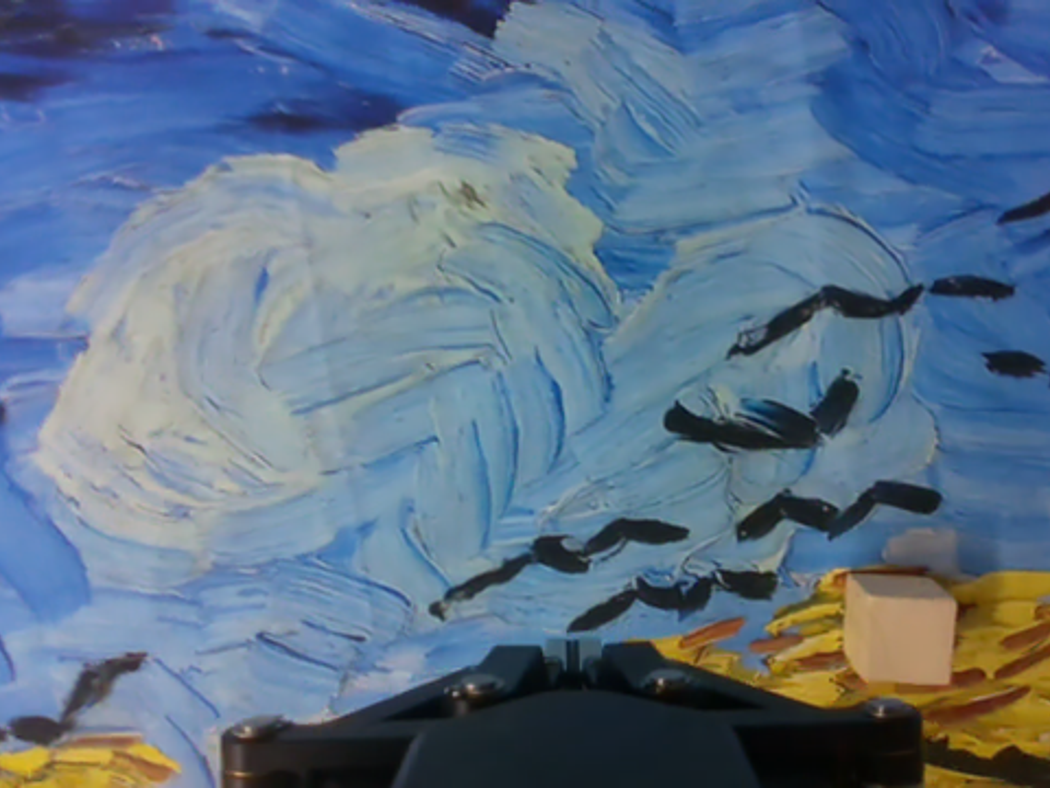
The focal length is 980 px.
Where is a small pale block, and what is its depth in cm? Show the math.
Position in the image: (902, 611)
Opposite edges: (846, 625), (953, 633)
Apparent size = √((953 - 846)² + (633 - 625)²) = 107 px
Actual size ≈ 3.6 cm
Distance from the camera = focal length · actual size / apparent size = 980 · 3.6 / 107 = 33.0 cm
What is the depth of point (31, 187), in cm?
36.9
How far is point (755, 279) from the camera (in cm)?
36.1
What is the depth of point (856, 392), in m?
0.362
